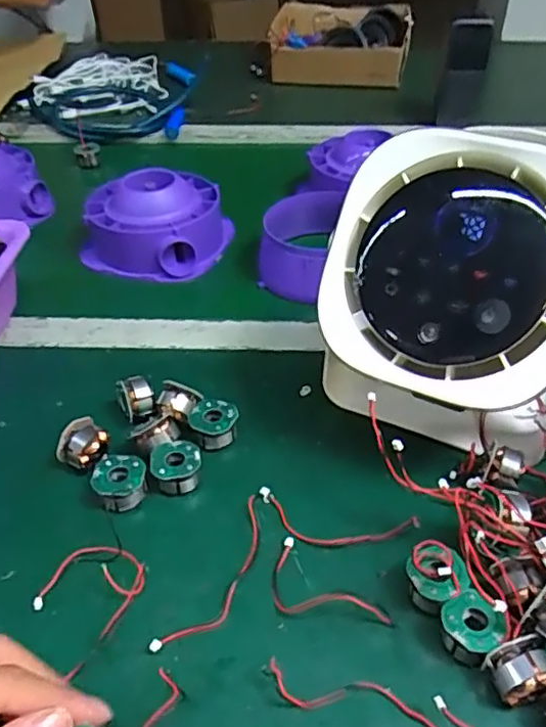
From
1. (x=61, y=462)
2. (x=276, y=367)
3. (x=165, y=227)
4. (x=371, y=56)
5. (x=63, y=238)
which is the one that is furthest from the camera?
(x=371, y=56)

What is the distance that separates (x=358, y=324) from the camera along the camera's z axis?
370 mm

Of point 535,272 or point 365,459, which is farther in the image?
point 365,459

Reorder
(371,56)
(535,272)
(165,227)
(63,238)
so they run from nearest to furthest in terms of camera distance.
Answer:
(535,272) < (165,227) < (63,238) < (371,56)

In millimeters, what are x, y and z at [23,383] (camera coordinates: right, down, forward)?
(-191, 16, 484)

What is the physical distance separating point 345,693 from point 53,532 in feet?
0.629

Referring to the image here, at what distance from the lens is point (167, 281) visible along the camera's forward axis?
0.595 metres

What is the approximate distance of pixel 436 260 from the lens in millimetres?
340

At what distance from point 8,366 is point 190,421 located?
17.4 centimetres

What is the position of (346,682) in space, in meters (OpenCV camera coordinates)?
(0.036, 0.159, 0.305)

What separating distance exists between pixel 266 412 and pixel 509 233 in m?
0.212

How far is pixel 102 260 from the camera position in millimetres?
601

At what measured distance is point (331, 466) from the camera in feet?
1.363

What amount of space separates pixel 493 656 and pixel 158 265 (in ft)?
1.405

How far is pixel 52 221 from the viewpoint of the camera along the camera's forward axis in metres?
0.697

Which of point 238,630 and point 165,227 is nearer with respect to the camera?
point 238,630

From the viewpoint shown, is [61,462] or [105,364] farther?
[105,364]

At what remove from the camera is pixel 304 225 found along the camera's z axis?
631mm

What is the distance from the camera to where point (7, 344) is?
0.523m

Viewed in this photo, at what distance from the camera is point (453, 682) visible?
305mm

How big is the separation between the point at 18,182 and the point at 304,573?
1.688ft

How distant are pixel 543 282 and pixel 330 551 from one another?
190mm

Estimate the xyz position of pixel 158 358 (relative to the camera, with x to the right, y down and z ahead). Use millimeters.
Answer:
(-91, -4, 503)
